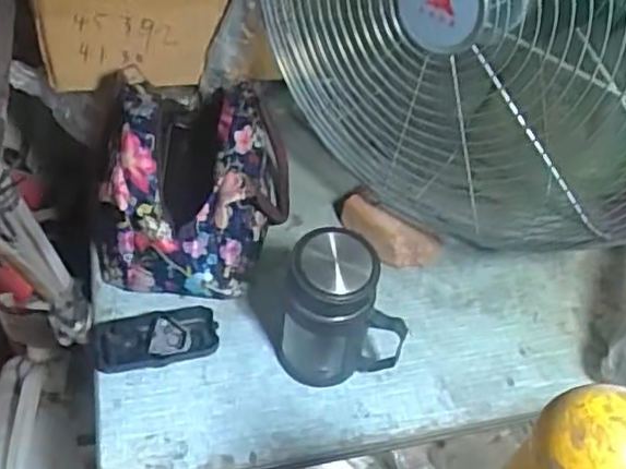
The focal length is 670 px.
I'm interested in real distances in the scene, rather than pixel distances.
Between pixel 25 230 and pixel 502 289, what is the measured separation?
487mm

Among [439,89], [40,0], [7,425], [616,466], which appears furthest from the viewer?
[7,425]

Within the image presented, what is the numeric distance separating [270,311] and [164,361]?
0.117 m

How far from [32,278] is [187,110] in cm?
25.1

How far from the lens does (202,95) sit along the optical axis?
0.776m

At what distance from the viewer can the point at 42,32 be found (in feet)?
2.426

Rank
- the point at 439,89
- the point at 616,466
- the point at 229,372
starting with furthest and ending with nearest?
1. the point at 229,372
2. the point at 439,89
3. the point at 616,466

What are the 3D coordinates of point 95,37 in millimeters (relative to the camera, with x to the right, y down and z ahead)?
(-236, -214, 718)

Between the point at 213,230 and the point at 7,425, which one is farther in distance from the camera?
the point at 7,425

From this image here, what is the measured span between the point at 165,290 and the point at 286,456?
0.674 ft

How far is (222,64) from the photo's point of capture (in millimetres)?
742

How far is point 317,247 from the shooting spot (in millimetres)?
548

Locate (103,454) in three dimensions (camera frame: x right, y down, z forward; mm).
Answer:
(-180, 189, 569)

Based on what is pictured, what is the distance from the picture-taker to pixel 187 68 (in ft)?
2.530

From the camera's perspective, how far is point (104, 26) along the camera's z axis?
2.406 ft

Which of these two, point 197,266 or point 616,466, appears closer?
point 616,466

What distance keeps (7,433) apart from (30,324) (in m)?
0.197

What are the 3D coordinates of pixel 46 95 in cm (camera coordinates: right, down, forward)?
(-32.6, -17.0, 80.9)

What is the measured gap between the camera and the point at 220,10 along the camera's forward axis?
28.47 inches

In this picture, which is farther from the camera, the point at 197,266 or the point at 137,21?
the point at 137,21

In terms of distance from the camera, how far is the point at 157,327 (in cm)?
64.0

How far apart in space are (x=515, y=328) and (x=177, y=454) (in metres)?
0.360

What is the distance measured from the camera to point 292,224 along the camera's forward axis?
2.521 ft
